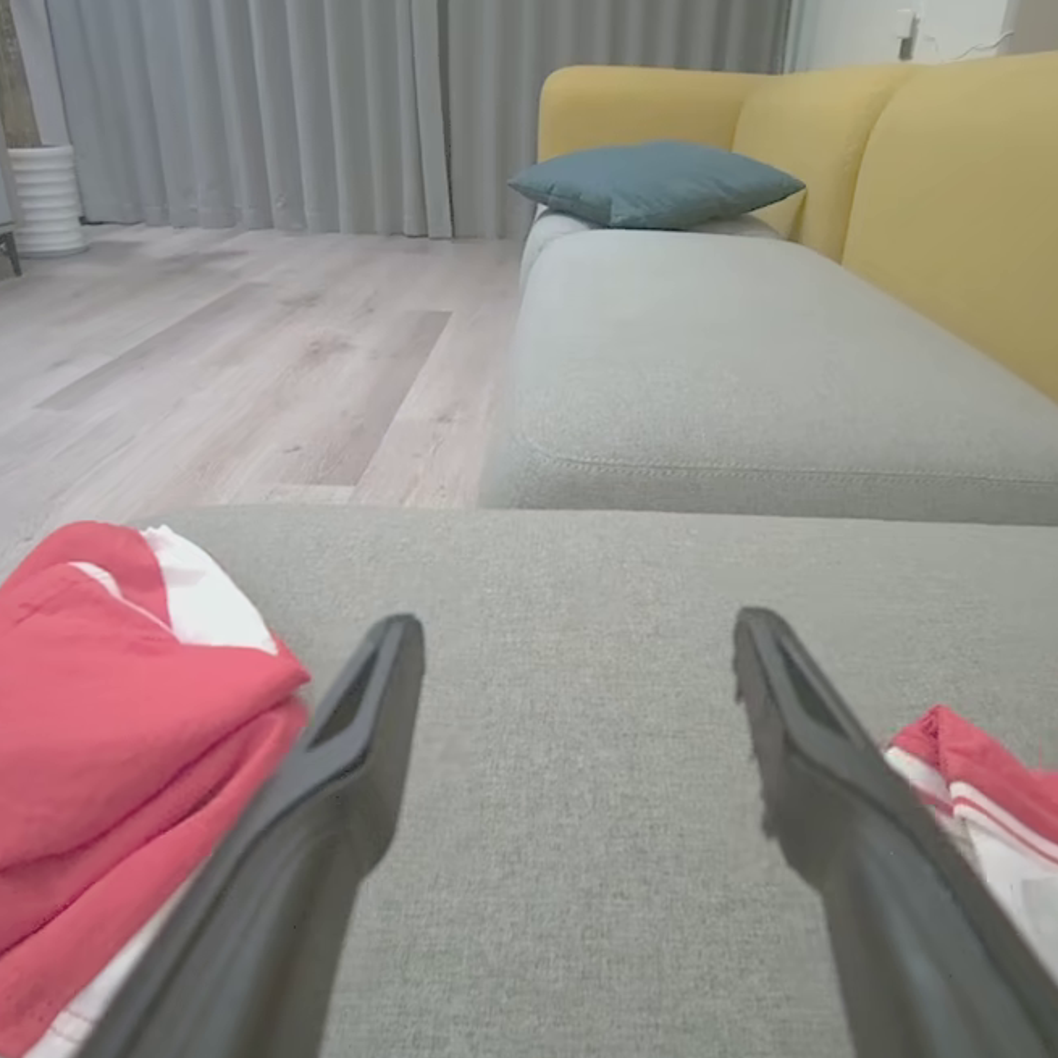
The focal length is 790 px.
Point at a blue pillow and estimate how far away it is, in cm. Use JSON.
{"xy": [663, 183], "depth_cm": 159.3}
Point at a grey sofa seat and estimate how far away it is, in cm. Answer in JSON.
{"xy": [583, 950], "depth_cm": 21.8}
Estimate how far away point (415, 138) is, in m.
3.37
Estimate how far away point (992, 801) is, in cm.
22.6
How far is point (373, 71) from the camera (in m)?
3.24
